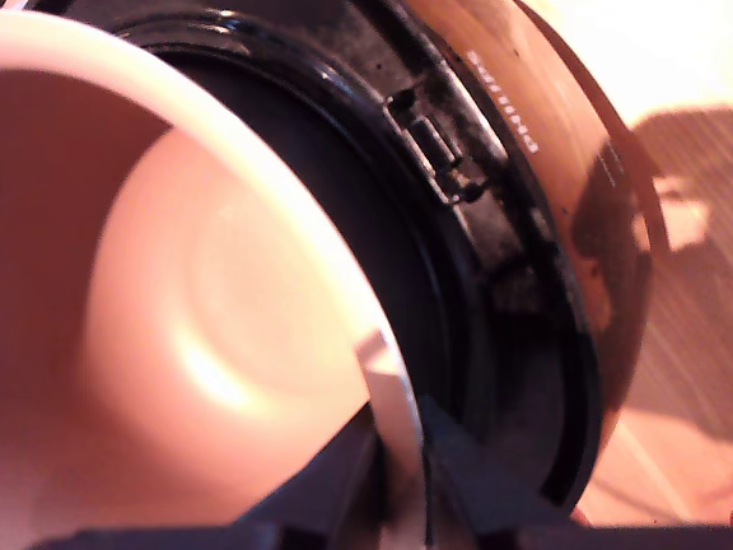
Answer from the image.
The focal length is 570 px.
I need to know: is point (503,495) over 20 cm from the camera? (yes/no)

no

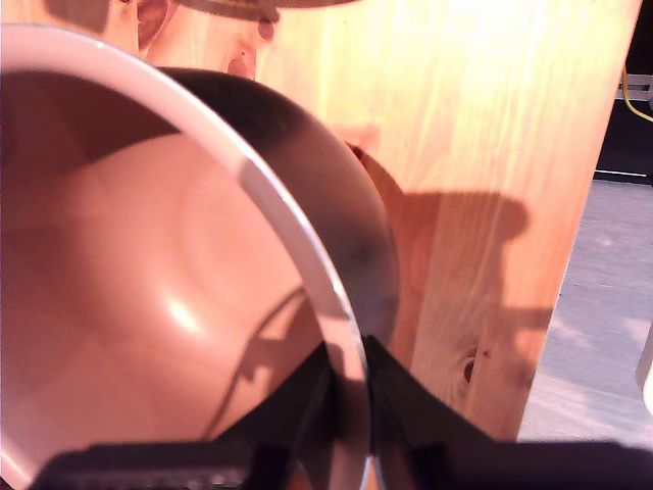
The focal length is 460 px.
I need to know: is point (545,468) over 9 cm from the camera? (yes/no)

no

